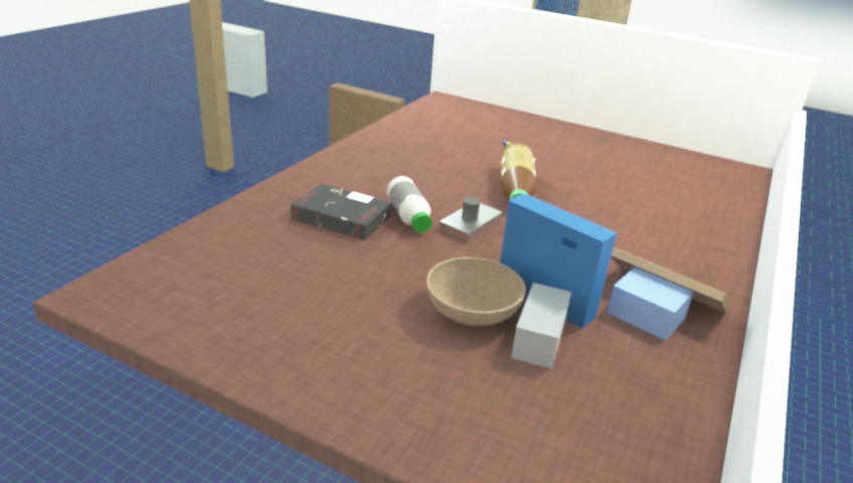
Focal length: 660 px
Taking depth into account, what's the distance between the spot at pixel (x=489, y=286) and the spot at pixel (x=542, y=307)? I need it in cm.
10.4
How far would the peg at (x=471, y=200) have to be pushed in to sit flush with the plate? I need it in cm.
3.2
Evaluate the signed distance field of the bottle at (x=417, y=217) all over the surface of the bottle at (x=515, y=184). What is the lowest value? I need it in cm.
13.9
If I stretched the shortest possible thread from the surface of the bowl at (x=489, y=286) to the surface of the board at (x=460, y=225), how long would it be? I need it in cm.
11.7
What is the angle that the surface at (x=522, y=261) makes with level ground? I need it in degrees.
90
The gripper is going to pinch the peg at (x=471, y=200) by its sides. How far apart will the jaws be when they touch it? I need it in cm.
2.7
